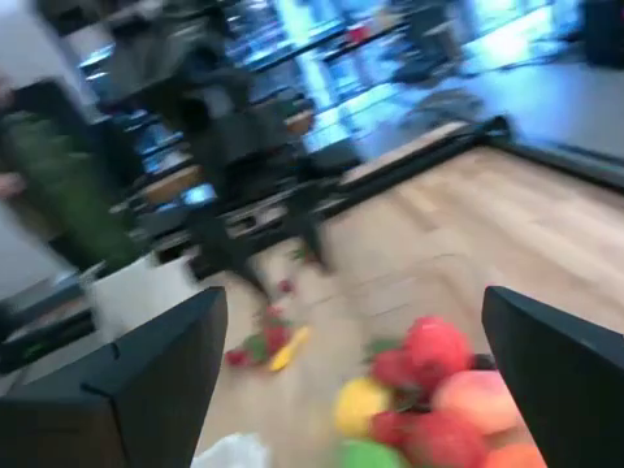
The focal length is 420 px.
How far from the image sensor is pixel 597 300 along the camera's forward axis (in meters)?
0.39

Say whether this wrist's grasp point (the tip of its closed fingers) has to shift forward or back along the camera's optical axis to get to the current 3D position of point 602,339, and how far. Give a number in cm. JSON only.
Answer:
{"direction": "back", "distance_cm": 3.5}

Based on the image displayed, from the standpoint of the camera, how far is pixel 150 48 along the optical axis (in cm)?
30.3

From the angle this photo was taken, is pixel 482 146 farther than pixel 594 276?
Yes

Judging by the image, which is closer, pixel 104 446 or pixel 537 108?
pixel 104 446

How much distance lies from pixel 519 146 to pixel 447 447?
0.57 meters

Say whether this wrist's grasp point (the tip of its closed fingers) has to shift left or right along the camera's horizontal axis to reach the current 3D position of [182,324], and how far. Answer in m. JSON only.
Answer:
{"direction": "left", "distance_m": 0.039}

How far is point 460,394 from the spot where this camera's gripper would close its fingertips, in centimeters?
25.0

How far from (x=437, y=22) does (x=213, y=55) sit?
13.052ft

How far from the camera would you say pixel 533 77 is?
3.60 meters

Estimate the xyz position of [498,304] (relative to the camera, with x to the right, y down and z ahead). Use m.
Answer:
(0.045, 0.017, 0.099)

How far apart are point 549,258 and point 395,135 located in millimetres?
2777

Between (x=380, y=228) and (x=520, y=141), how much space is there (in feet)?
0.95

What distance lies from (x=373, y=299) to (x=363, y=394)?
0.621 ft

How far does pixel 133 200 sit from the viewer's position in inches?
67.77

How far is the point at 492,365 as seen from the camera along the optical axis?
0.36m

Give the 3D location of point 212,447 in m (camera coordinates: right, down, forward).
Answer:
(-0.093, 0.201, 0.399)

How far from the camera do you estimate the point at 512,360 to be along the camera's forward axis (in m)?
0.09

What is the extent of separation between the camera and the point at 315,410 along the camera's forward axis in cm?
42.2

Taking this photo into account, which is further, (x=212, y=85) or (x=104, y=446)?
(x=212, y=85)

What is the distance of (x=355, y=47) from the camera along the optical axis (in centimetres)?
383.0

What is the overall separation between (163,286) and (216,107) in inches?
13.62

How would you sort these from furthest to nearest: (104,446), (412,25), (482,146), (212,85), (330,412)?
(412,25) → (482,146) → (330,412) → (212,85) → (104,446)

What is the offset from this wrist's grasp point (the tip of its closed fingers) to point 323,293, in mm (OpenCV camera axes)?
(1, 64, 483)

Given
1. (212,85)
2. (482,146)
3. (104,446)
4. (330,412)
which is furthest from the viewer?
(482,146)

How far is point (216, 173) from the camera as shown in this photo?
1.123 ft

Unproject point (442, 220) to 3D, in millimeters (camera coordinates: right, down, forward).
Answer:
(195, -20, 625)
